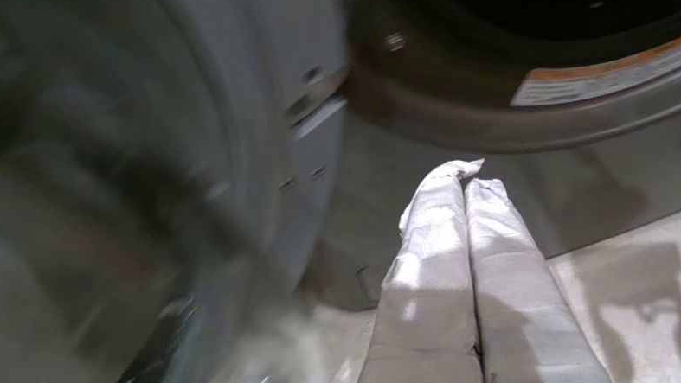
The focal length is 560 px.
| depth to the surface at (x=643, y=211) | 0.68m. |
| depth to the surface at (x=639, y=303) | 0.66m. |
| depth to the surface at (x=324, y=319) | 0.75m. |
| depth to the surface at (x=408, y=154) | 0.47m. |
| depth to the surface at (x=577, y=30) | 0.46m. |
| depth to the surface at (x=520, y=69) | 0.46m. |
